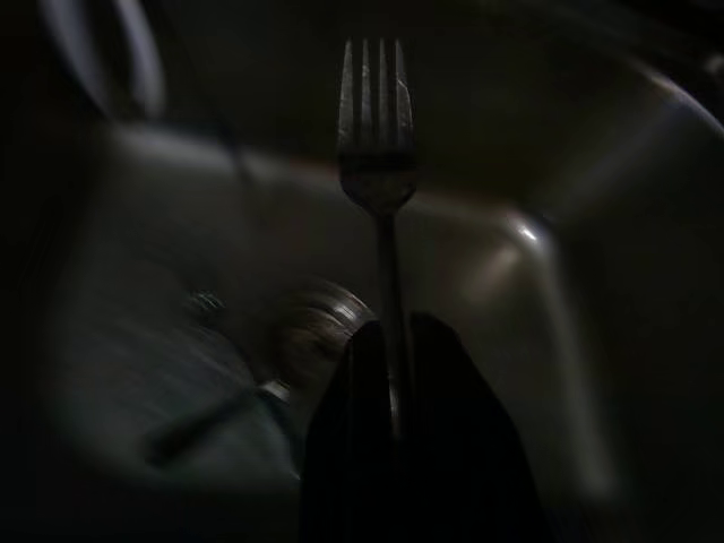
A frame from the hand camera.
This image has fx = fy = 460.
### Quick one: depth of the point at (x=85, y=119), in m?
The depth is 0.34m.

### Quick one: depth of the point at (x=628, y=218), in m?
The depth is 0.36m.

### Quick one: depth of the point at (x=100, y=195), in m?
The depth is 0.36m.

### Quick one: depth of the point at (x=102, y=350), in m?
The depth is 0.31m.

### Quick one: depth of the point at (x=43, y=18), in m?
The depth is 0.27m.

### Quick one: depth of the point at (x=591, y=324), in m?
The depth is 0.39m.

